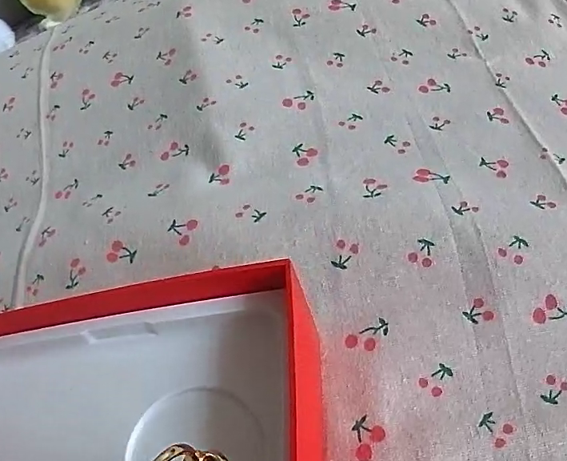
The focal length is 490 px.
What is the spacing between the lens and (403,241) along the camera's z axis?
20.5cm

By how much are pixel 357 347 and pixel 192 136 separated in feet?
0.51

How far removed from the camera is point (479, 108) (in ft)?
0.84

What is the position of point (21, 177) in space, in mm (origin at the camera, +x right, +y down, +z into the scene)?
(-181, -46, 315)

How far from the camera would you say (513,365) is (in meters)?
0.17

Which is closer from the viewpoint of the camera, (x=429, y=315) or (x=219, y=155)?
(x=429, y=315)

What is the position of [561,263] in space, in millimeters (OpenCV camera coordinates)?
(117, 6, 185)

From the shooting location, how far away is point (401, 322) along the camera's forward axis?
19.0cm

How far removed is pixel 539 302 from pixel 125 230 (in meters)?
0.20

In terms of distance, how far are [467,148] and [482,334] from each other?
0.10 m

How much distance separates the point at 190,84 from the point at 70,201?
0.10m

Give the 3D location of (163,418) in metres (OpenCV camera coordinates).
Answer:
(-0.041, 0.064, 0.157)

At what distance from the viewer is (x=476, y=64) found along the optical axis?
0.27m

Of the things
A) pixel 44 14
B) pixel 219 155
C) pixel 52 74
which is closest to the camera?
pixel 219 155

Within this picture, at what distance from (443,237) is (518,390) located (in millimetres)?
70

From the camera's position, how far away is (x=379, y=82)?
0.915 feet

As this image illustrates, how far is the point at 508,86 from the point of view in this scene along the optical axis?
26.0cm

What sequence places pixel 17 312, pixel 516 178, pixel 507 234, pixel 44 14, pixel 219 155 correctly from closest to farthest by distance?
pixel 17 312 < pixel 507 234 < pixel 516 178 < pixel 219 155 < pixel 44 14

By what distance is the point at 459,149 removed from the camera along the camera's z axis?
24.0 cm

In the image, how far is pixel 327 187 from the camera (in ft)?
0.77

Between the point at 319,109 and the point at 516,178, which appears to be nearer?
the point at 516,178

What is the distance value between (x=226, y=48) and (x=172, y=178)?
10.2 cm

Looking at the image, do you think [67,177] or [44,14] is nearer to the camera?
[67,177]
